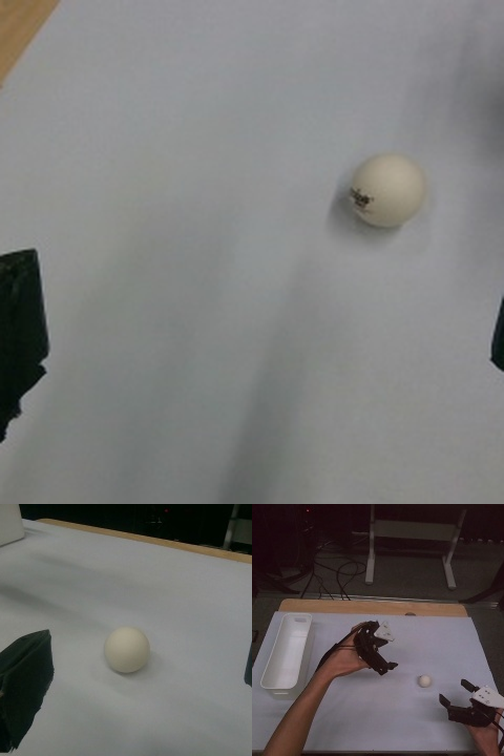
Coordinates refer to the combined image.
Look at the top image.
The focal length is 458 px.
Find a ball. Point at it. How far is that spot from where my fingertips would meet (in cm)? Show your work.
Where the fingertips would meet: pixel (265, 282), depth ≈ 11.4 cm
Ball: pixel (389, 189), depth ≈ 23.4 cm
Forward = object depth - fingertip depth = 23.4 - 11.4 = 12.0 cm
Right of the fingertips ≈ 7.4 cm
Down from the fingertips ≈ -4.0 cm
Total distance = sqrt(forward^2 + right^2 + down^2) = sqrt(12.0^2 + 7.4^2 + (-4.0)^2) = 14.7 cm
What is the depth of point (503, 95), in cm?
29.5
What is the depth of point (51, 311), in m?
0.266
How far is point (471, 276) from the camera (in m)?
0.245
